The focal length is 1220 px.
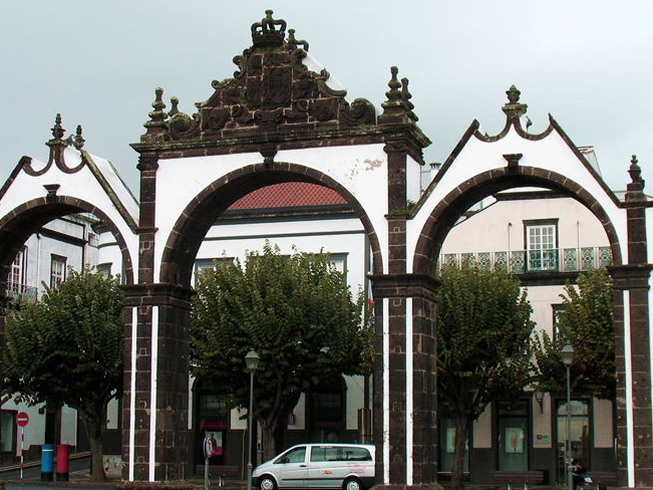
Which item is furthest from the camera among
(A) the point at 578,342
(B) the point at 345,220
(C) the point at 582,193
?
(B) the point at 345,220

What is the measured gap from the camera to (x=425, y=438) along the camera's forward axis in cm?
1974

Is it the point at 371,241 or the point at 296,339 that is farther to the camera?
the point at 296,339

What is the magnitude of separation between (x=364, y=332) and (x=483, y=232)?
25.0ft

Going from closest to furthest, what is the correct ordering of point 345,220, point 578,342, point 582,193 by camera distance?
point 582,193 < point 578,342 < point 345,220

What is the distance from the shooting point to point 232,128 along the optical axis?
21548 millimetres

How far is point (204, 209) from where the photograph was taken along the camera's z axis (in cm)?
2192

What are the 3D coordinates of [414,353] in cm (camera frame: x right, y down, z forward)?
(145, 179, 1992)

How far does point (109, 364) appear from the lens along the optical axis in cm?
3744

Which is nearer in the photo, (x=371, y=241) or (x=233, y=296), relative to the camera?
(x=371, y=241)

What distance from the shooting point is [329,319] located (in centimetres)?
3677

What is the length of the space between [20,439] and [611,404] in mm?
21604

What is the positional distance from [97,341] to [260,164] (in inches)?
689

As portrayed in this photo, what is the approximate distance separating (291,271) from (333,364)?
3.11 meters

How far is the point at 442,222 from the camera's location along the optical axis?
20354mm

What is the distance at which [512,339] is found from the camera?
117 feet

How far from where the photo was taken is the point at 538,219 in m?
41.8

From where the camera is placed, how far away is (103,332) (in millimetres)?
37263

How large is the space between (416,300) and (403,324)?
452 mm

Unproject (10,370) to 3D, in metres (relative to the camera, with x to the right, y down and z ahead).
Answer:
(-9.78, 3.86, 37.61)

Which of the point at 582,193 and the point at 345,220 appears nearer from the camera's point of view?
the point at 582,193

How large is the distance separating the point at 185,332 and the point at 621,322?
795 cm

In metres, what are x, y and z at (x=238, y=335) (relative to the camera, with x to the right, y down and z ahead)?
(-2.66, 2.73, 36.56)
